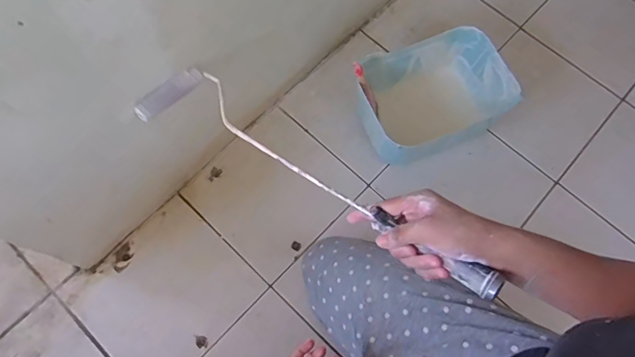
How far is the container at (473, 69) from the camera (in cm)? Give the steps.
Edge pixels: (360, 117), (508, 67)
True size: about 33.8 cm
Apparent size = sqrt((508 - 360)^2 + (117 - 67)^2) = 156 px
Focal length: about 440 px
Distance = focal length * true size / apparent size = 440 * 33.8 / 156 = 95.3 cm
